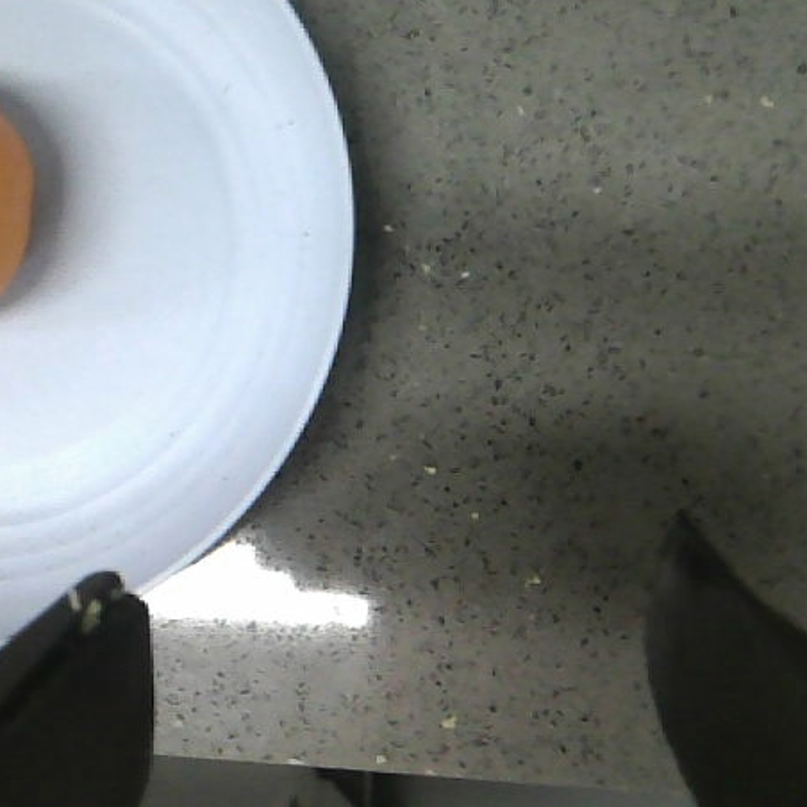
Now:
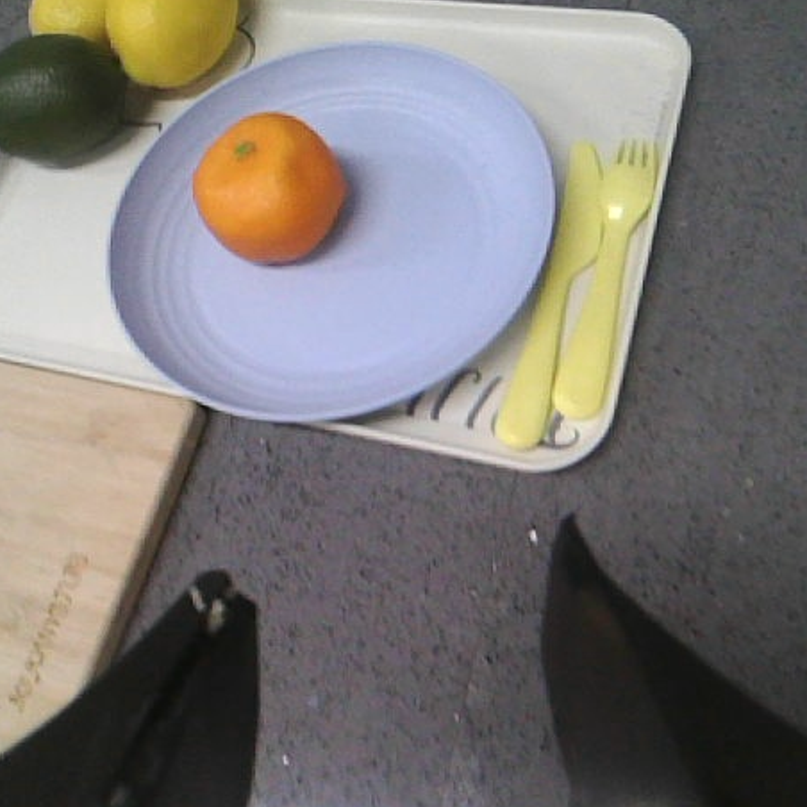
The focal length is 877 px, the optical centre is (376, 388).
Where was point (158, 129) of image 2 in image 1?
out of view
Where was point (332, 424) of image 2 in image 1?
out of view
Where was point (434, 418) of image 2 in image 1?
out of view
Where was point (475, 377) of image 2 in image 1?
out of view
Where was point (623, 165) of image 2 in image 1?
out of view
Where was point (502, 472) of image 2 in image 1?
out of view
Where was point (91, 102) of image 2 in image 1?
out of view
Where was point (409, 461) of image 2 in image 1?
out of view
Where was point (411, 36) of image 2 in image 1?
out of view
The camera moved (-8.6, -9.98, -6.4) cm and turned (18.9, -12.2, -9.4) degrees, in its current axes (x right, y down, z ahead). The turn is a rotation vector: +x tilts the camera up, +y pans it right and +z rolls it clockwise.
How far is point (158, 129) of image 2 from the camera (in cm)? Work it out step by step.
In image 1: out of view, so can't triangulate
Estimated depth: about 51.3 cm
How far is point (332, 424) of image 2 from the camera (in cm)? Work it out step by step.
In image 1: out of view, so can't triangulate
Estimated depth: about 41.0 cm
